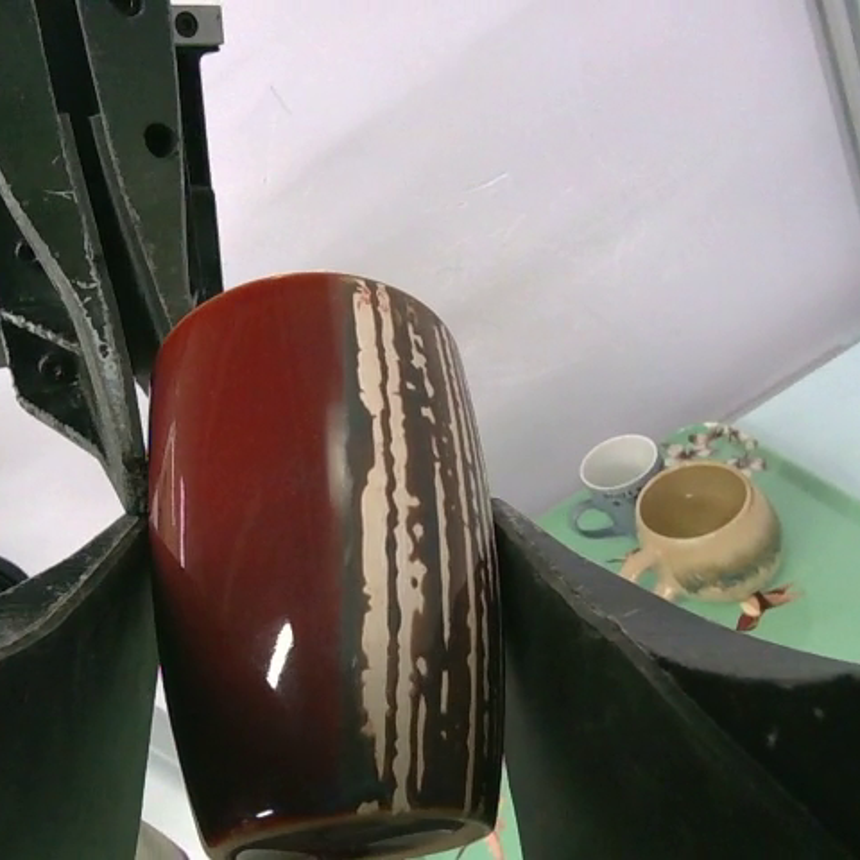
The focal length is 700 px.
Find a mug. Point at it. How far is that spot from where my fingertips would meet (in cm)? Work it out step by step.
Where the fingertips would meet: pixel (323, 513), depth ≈ 14.9 cm
Mug: pixel (321, 556), depth ≈ 9.7 cm
Forward = object depth − fingertip depth = 9.7 − 14.9 = -5.2 cm
Right of the fingertips ≈ 0.0 cm
Down from the fingertips ≈ 0.0 cm
Distance = √(forward² + right² + down²) = √((-5.2)² + 0.0² + 0.0²) = 5.2 cm
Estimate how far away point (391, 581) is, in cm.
9.7
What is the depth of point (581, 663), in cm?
8.3
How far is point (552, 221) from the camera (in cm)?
65.8
